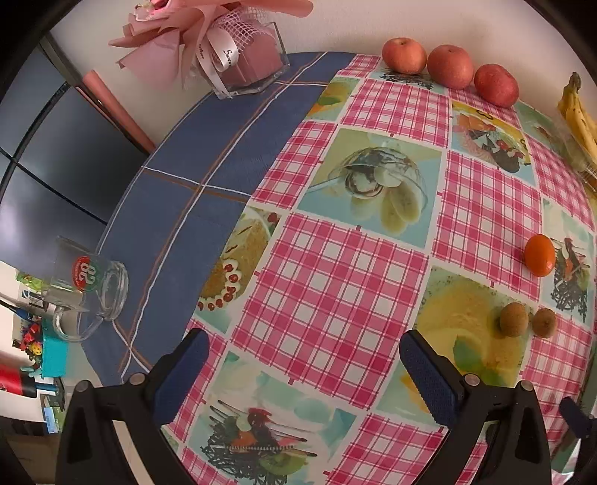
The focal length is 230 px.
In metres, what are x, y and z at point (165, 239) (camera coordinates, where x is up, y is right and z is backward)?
(0.027, -0.158, -0.230)

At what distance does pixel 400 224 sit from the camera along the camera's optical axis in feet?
0.554

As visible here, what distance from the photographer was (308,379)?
0.149 meters

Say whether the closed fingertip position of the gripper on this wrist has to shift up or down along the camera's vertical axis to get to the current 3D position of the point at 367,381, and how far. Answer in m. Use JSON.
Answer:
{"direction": "down", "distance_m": 0.047}

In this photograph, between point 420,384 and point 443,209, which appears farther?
point 443,209

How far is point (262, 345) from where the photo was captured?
6.50 inches

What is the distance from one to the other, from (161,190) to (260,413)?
29.9 cm

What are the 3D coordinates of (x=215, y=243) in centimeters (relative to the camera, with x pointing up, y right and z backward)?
(1.8, -8.3, -20.7)

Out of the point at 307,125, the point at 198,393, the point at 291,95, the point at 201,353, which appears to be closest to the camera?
the point at 201,353

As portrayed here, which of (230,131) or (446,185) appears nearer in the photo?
(446,185)

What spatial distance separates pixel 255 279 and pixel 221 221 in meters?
0.075

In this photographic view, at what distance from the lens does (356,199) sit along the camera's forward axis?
0.185 meters

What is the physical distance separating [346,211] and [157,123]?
4.201ft

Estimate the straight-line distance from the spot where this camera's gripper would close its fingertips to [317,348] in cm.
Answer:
3.7

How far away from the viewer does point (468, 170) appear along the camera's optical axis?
165 mm

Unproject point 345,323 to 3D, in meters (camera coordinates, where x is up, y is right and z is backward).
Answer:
(-0.043, 0.030, -0.156)

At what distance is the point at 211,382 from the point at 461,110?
0.402 metres

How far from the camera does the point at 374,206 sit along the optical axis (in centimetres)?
17.9

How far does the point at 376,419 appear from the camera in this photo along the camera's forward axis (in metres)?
0.127

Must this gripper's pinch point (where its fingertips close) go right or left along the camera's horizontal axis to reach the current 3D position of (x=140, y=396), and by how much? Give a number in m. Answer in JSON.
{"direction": "left", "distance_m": 0.054}

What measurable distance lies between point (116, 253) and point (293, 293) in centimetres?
28.1

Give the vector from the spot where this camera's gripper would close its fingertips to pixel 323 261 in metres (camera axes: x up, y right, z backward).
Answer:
(0.035, 0.017, -0.044)

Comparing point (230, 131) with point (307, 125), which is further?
point (230, 131)

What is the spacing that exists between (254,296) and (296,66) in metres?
0.405

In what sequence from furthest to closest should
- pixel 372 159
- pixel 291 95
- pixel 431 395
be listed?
pixel 291 95
pixel 372 159
pixel 431 395

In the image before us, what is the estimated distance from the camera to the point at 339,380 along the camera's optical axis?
5.65 inches

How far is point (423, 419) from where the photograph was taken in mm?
118
